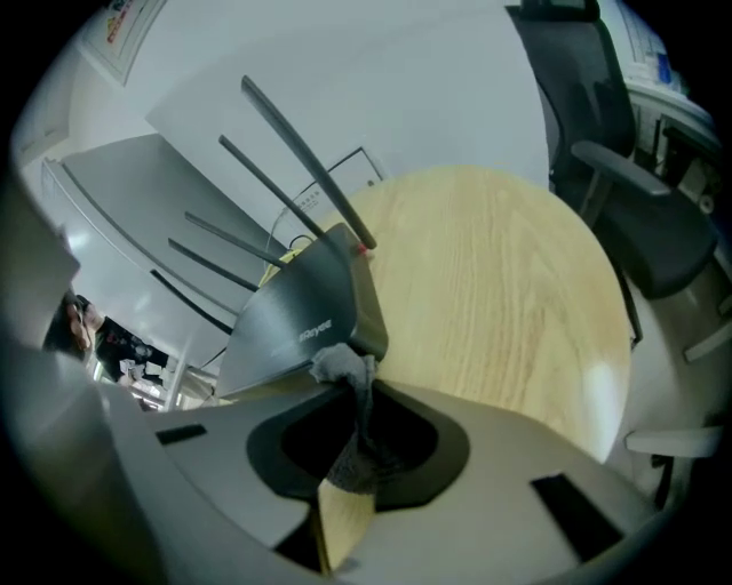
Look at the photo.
### how far behind the router seen at (304, 315), depth-wise, is the spot at (412, 168)? A rough figure will do. Answer in a sentence.
The spot at (412, 168) is farther by 24 cm.

### From the camera, how far is the small grey cloth seen at (344, 369)? A rough figure will do. Tell me briefly.
Somewhere near 10 cm.

### Which is the closer of the two, the spot at (365, 421) or the spot at (347, 287)? Tell me briefly.
Should be the spot at (365, 421).

### Tell me how far it is between the router seen at (304, 315) and the small grey cloth seen at (344, 369). A rough figure will do. Tell me briefly.
Straight line: 6 cm.

### Along the viewing direction, how far away is the spot at (504, 253)? A rough figure will do. Answer in a sentence.
The camera is 11 cm from the spot at (504, 253).

### Is the spot at (328, 349) in excess of 5.4 cm from the lens? Return a boolean.
true

### Is the separation between the spot at (477, 290) and the camera under 28 cm? Return a boolean.
true

